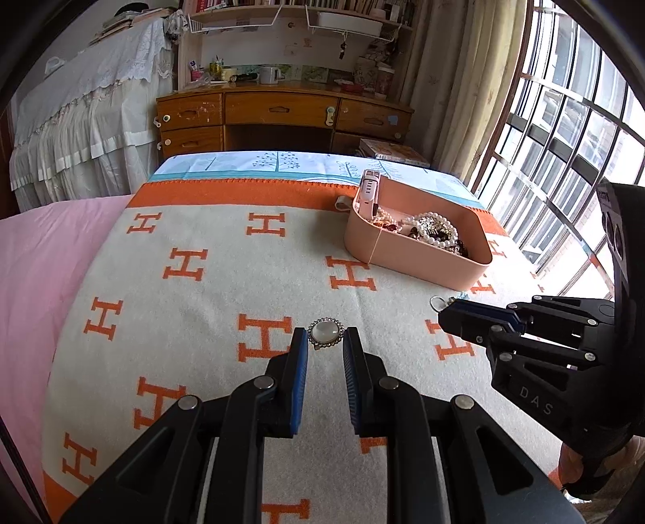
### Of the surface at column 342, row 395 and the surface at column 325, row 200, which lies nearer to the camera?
The surface at column 342, row 395

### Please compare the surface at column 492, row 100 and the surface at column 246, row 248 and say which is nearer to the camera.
The surface at column 246, row 248

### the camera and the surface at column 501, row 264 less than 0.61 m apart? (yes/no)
Yes

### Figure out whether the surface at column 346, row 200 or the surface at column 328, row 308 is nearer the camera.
The surface at column 328, row 308

